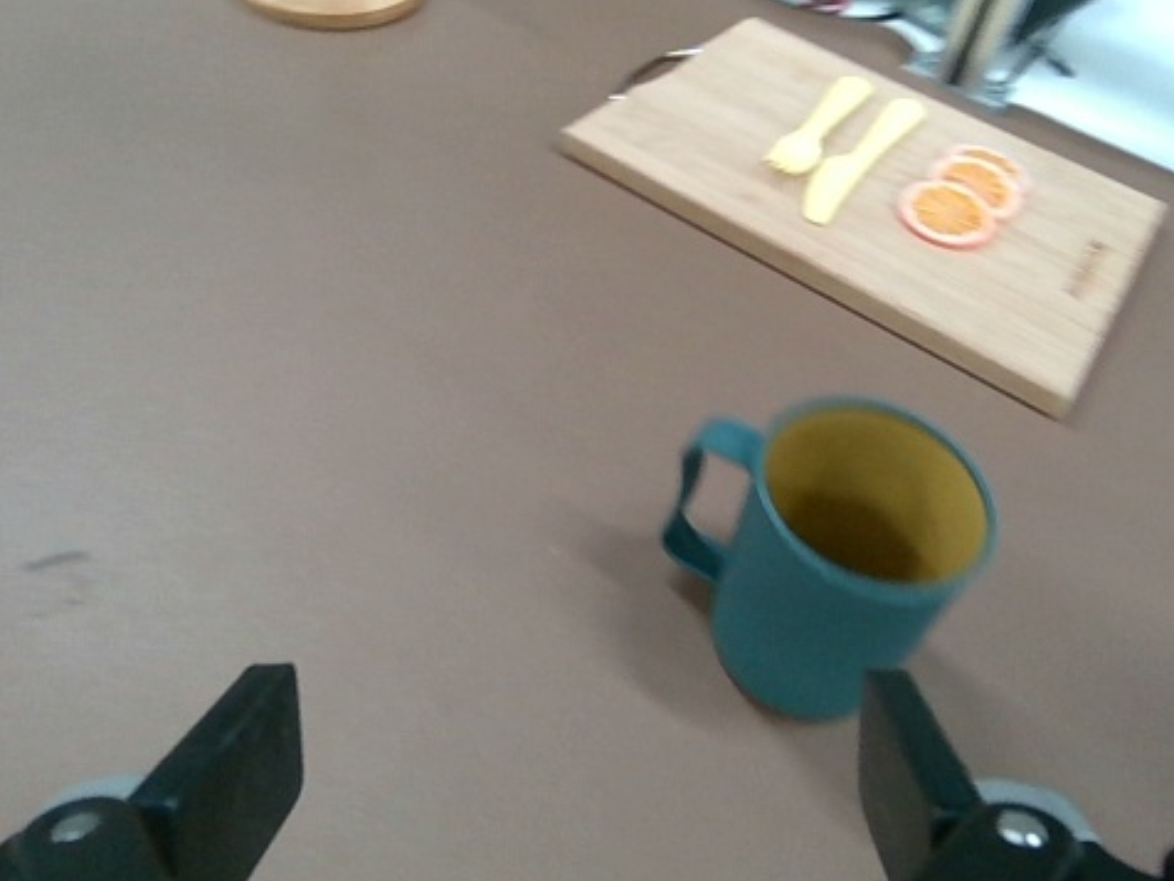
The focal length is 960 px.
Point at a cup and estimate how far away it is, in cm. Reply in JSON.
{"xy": [864, 529], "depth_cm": 36.9}
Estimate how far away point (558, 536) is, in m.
0.402
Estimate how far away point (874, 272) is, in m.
0.536
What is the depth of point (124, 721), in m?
0.323
